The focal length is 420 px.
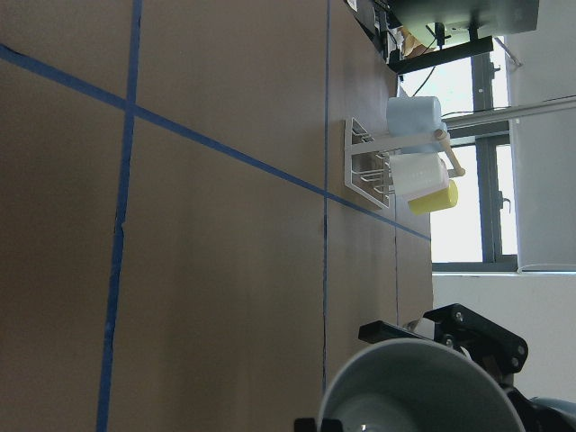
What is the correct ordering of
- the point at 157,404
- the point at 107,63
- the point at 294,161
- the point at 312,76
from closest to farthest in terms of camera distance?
the point at 107,63, the point at 157,404, the point at 294,161, the point at 312,76

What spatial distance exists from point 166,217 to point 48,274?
0.120 m

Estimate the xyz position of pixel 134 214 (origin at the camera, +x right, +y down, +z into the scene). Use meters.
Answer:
(-0.132, -0.003, 0.359)

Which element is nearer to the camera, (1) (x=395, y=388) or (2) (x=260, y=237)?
(1) (x=395, y=388)

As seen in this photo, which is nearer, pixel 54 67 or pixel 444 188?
pixel 54 67

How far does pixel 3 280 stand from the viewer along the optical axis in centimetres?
26.8

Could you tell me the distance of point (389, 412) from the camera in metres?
0.263

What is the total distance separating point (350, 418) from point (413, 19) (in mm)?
1076

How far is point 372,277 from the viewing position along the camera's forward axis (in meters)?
0.869

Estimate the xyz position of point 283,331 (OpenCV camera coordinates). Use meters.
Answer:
(-0.006, 0.151, 0.557)

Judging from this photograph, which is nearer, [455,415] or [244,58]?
[455,415]

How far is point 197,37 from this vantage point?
17.42 inches

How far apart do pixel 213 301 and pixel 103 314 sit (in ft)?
0.431

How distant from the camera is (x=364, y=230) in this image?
0.842 metres

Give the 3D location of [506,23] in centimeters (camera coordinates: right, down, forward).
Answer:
(59.6, -53.3, 113.9)

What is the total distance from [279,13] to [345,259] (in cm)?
41.2

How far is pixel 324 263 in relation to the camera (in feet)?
2.214

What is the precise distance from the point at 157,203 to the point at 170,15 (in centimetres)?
18.8

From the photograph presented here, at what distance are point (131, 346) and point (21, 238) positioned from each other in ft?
0.415

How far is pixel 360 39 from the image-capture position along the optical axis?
89.1 centimetres

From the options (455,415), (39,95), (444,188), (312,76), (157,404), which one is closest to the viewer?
(455,415)

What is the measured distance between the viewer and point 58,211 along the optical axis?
0.992 ft

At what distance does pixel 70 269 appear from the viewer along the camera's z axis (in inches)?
12.09
